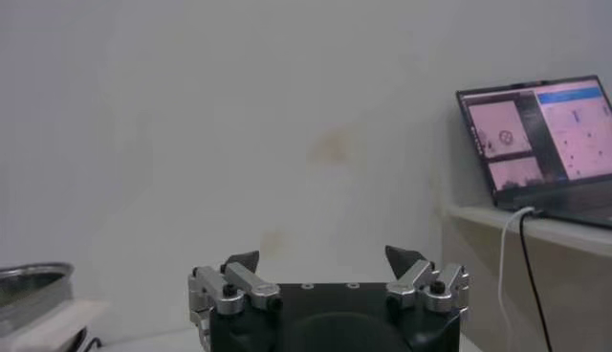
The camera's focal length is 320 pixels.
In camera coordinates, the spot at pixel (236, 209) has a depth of 25.5 inches.
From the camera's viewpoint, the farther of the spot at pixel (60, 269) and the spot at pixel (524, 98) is the spot at pixel (524, 98).
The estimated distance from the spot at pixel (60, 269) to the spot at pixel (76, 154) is 11.9 inches.
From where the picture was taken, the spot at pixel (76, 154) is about 23.3 inches away.
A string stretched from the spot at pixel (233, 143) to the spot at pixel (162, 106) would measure 6.1 inches.
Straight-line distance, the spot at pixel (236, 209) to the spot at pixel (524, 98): 27.8 inches.
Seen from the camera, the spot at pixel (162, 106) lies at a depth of 24.3 inches.
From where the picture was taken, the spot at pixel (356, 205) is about 27.2 inches away.
